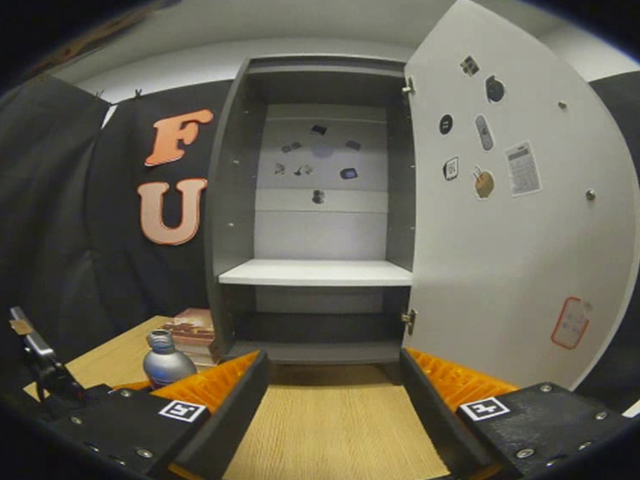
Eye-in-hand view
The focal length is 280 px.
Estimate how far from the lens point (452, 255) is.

13.4 inches.

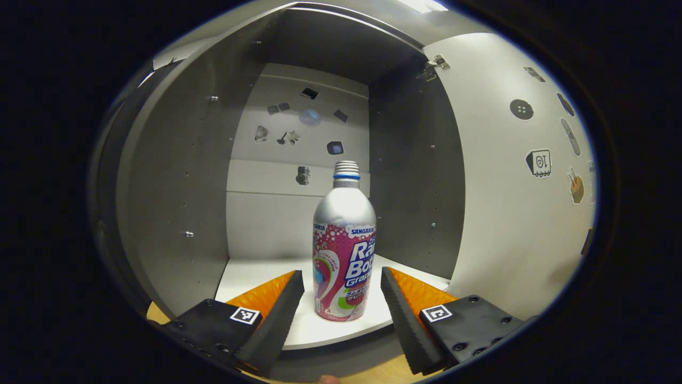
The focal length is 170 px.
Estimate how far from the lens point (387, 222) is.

14.9 inches.

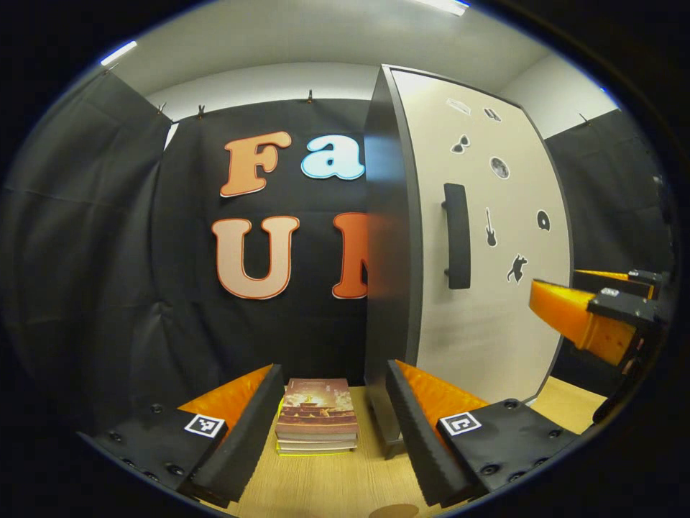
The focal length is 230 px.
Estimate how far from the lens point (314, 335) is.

29.0 inches.

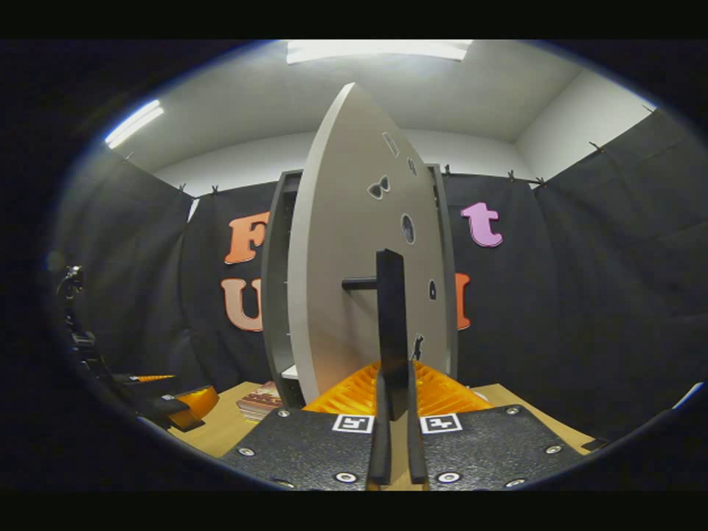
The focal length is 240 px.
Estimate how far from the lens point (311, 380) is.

4.0 inches.

